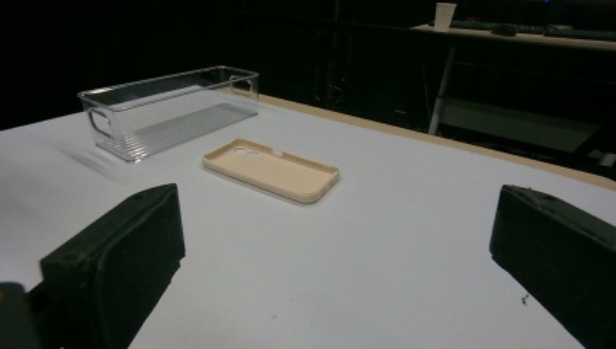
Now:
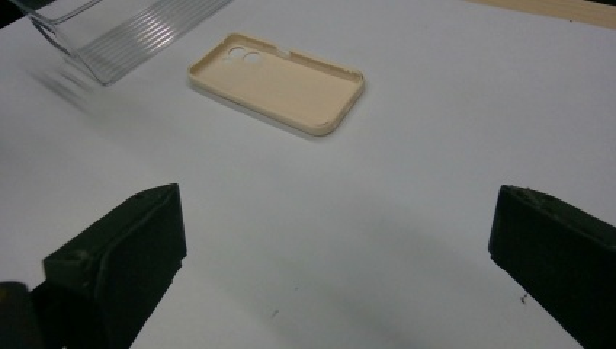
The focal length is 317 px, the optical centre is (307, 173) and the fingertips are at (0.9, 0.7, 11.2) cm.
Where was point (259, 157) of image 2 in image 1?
[257, 214]
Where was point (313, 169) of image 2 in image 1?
[302, 223]
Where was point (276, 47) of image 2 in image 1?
[272, 149]
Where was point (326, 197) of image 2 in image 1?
[313, 240]
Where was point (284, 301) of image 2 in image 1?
[280, 309]
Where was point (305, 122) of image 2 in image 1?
[295, 192]
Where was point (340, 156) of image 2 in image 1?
[323, 216]
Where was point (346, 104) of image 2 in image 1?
[326, 184]
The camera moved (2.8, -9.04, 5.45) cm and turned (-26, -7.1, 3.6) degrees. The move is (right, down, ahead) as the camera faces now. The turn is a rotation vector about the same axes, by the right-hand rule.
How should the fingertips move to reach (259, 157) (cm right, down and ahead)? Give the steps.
Match in image 1: (257, 214)
Lens distortion: small
With the camera's turn undone = (257, 214) rotated by (26, 7.1, -3.6) degrees = (294, 68)
Shift in y = 68 - 157 = -89 px
Pixels from centre = 68 - 173 = -105 px
Depth = (focal length × move down - pixels from centre × move ahead) / shift = (317 × (-9.04) - (-105) × 5.45) / (-89) = (-2865.68 - (-572.25)) / (-89) = -2293.43 / (-89) = 25.8 cm
Right of the camera = (x - centre x) × depth / focal length = (259 - 307) × 25.8 / 317 = -3.9 cm
Down from the camera = (y - centre y) × depth / focal length = (157 - 173) × 25.8 / 317 = -1.3 cm
From the fingertips = (right, down, depth) - fingertips = (-3.9, -1.3, 25.8) - (0.9, 0.7, 11.2) = (-4.8, -2.0, 14.6) cm
Between the fingers? no
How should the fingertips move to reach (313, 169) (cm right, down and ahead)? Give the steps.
Match in image 1: (302, 223)
Lens distortion: small
With the camera's turn undone = (302, 223) rotated by (26, 7.1, -3.6) degrees = (341, 75)
Shift in y = 75 - 169 = -94 px
Pixels from centre = 75 - 173 = -98 px
Depth = (focal length × move down - pixels from centre × move ahead) / shift = (317 × (-9.04) - (-98) × 5.45) / (-94) = (-2865.68 - (-534.1)) / (-94) = -2331.58 / (-94) = 24.8 cm
Right of the camera = (x - centre x) × depth / focal length = (313 - 307) × 24.8 / 317 = 0.5 cm
Down from the camera = (y - centre y) × depth / focal length = (169 - 173) × 24.8 / 317 = -0.3 cm
From the fingertips = (right, down, depth) - fingertips = (0.5, -0.3, 24.8) - (0.9, 0.7, 11.2) = (-0.4, -1.0, 13.6) cm
Between the fingers? no
